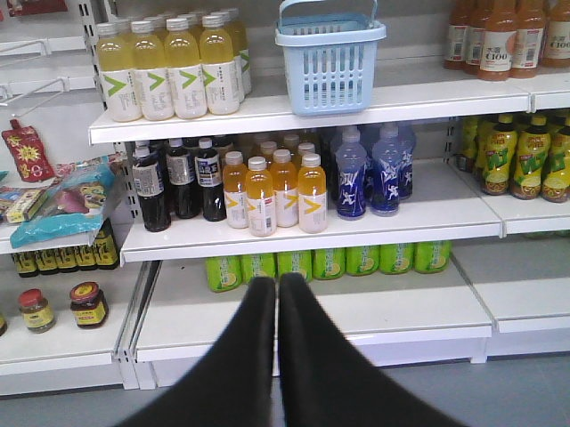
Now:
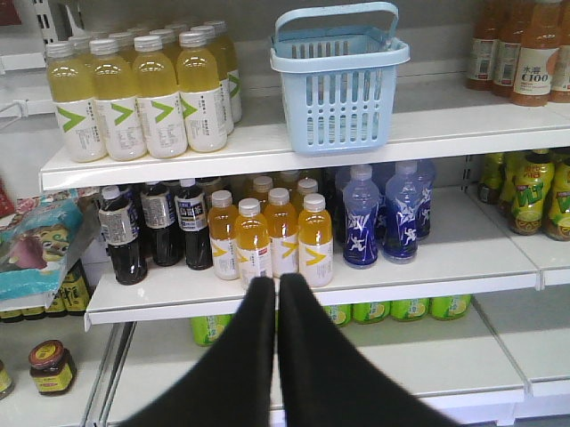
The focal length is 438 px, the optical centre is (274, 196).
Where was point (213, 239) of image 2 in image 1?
[226, 192]
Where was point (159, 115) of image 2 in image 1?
[185, 82]
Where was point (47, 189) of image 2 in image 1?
[95, 144]
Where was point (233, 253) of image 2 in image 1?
[243, 204]
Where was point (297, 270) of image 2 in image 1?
[296, 221]
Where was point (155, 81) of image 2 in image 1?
[182, 54]
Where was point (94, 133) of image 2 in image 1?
[133, 98]
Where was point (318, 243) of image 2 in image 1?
[314, 194]
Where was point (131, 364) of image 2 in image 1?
[155, 305]
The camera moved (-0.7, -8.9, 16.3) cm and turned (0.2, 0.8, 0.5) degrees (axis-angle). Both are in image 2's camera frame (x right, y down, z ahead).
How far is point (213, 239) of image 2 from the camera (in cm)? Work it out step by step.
Match in image 1: (226, 192)
Lens distortion: small
Without the rotation = (226, 192) rotated by (-0.2, -0.8, -0.5) degrees = (220, 194)
Parallax in y = 194 − 239 = -45 px
Pixels from centre = 194 − 196 = -2 px
Depth = (focal length × move down − pixels from centre × move ahead) ÷ parallax = (438 × (-8.9) − (-2) × 16.3) ÷ (-45) = (-3898.2 − (-32.6)) ÷ (-45) = -3865.6 ÷ (-45) = 85.9 cm
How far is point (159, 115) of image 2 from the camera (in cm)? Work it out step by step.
Match in image 1: (185, 82)
Lens distortion: small
Without the rotation = (185, 82) rotated by (-0.2, -0.8, -0.5) degrees = (178, 84)
Parallax in y = 84 − 115 = -31 px
Pixels from centre = 84 − 196 = -112 px
Depth = (focal length × move down − pixels from centre × move ahead) ÷ parallax = (438 × (-8.9) − (-112) × 16.3) ÷ (-31) = (-3898.2 − (-1825.6)) ÷ (-31) = -2072.6 ÷ (-31) = 66.9 cm
